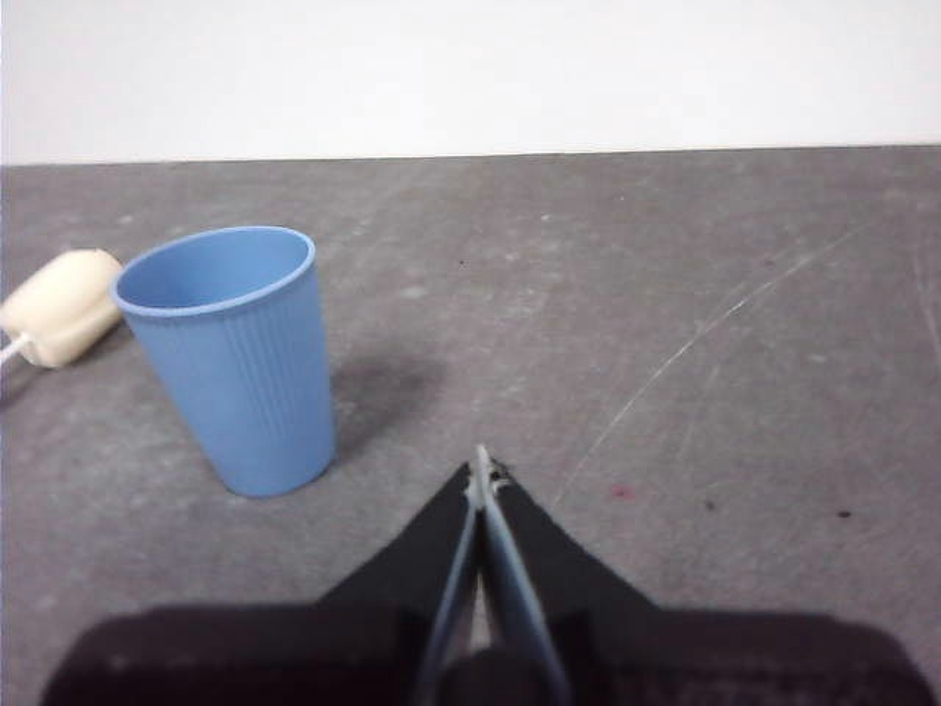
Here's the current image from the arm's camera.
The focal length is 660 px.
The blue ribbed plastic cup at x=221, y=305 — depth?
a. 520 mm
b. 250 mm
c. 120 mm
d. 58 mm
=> b. 250 mm
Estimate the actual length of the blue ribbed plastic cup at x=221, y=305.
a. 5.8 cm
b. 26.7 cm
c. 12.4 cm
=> c. 12.4 cm
